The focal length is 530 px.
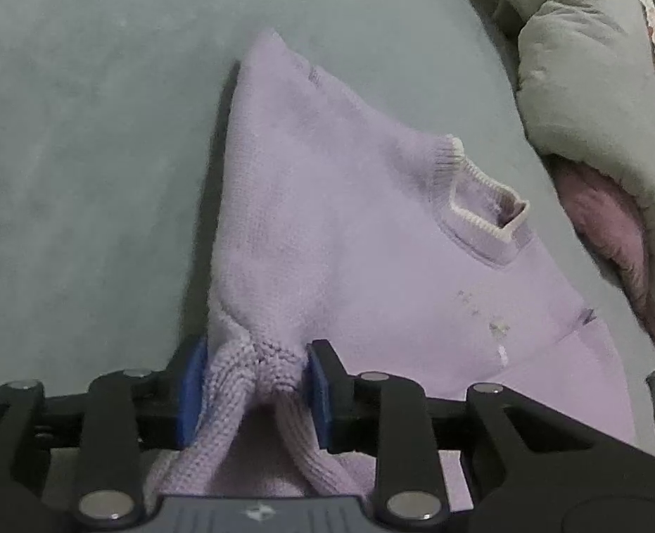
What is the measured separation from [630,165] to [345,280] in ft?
1.844

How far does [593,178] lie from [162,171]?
0.620m

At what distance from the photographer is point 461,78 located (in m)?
0.587

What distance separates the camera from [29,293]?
147 mm

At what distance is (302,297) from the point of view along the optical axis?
0.185 m

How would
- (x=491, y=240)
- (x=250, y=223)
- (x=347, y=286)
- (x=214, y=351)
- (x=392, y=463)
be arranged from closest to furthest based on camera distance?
1. (x=392, y=463)
2. (x=214, y=351)
3. (x=250, y=223)
4. (x=347, y=286)
5. (x=491, y=240)

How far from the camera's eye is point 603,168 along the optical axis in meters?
0.627

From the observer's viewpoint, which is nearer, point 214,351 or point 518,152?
point 214,351

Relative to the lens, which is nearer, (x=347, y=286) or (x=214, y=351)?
(x=214, y=351)

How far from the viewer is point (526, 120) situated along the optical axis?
703mm

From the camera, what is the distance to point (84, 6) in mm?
214

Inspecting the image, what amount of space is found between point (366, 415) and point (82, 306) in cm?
10.5

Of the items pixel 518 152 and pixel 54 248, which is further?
pixel 518 152

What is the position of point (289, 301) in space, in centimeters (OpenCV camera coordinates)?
(-1.3, 1.2, 17.8)

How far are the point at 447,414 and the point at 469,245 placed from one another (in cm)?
26.8

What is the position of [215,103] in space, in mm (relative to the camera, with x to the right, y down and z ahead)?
(-55, -82, 251)

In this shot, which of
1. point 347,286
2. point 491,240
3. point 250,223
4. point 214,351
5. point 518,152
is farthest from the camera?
point 518,152

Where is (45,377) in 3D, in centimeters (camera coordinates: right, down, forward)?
(-8.4, 3.5, 14.0)

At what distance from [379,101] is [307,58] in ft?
0.237

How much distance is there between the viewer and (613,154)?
1.994ft

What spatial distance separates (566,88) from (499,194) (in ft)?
1.230

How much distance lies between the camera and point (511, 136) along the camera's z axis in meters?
0.623

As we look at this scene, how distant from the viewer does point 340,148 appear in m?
0.269
